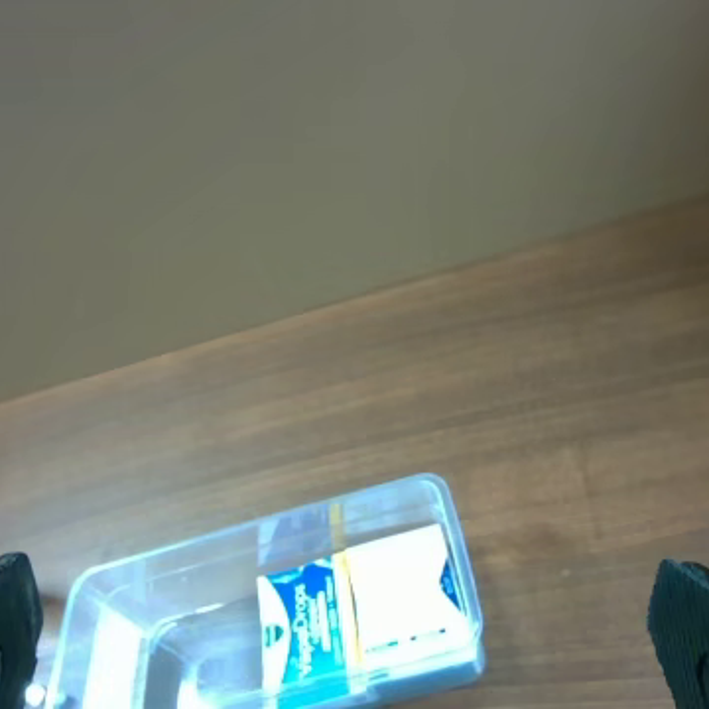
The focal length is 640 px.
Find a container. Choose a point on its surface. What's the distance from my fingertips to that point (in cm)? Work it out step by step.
Where the fingertips would meet: at (358, 586), depth ≈ 9.5 cm
Container: at (130, 611), depth ≈ 54.9 cm
Ahead = object depth - fingertip depth = 54.9 - 9.5 = 45.4 cm
Right of the fingertips ≈ -19.8 cm
Down from the fingertips ≈ 18.9 cm
Total distance = √(ahead² + right² + down²) = √(45.4² + (-19.8)² + 18.9²) = 53.0 cm
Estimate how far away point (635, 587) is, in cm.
47.1
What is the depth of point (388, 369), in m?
0.704
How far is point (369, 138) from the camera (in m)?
0.656
